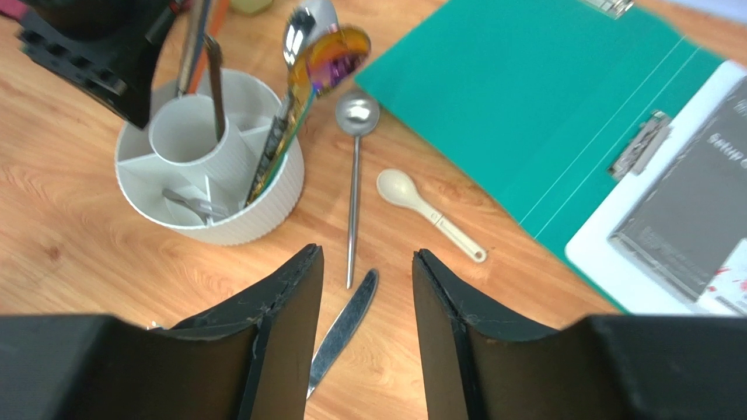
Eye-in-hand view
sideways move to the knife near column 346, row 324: 0.02m left
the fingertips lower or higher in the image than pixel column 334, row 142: lower
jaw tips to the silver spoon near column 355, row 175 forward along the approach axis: 0.20m
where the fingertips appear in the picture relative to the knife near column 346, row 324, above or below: above
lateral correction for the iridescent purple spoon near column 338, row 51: left
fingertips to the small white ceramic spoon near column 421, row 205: 0.24m
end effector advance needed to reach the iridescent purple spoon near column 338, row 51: 0.18m
